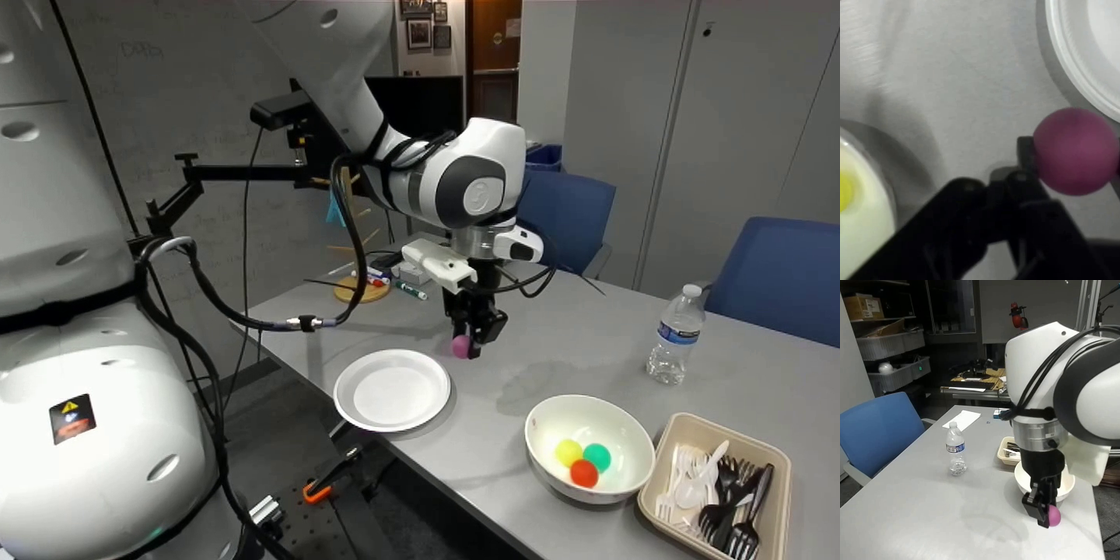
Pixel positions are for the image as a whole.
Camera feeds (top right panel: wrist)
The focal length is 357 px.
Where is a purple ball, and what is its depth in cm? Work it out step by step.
Location: (1075, 152)
Edge pixels: (1073, 107), (1080, 195)
Apparent size = √((1080 − 1073)² + (195 − 107)²) = 88 px
Real size ≈ 3.9 cm
Distance = focal length × real size ÷ apparent size = 357 × 3.9 ÷ 88 = 15.8 cm
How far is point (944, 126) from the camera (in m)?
0.322
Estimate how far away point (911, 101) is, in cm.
31.7
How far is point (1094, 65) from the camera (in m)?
0.310
